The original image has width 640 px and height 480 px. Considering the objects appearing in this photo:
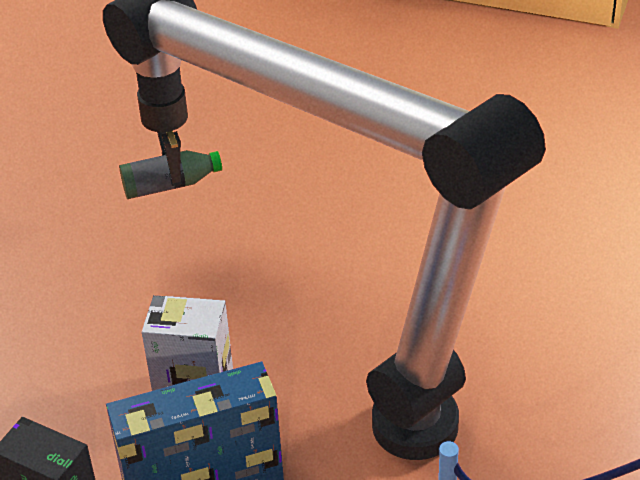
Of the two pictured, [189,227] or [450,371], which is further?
[189,227]

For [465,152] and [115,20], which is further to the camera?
[115,20]

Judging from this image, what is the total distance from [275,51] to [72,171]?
0.73 meters

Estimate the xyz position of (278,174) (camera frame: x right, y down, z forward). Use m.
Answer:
(-0.067, -0.105, 2.287)

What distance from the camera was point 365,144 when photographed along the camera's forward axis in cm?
233.4

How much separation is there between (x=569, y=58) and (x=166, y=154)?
0.83 meters

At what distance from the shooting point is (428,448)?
6.042 ft

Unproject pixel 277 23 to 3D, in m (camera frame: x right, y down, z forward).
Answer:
(-0.077, -0.395, 2.593)

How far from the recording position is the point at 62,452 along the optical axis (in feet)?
5.87

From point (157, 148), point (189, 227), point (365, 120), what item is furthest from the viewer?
point (157, 148)

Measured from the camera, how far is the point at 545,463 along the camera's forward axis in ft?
6.07

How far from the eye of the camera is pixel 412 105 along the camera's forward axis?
152.1 centimetres

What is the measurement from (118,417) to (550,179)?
877 mm

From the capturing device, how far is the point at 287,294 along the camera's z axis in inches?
82.26

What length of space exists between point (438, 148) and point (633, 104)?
40.17 inches

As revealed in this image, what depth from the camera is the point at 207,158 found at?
2071 mm

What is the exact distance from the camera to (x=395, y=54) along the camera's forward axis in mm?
2511
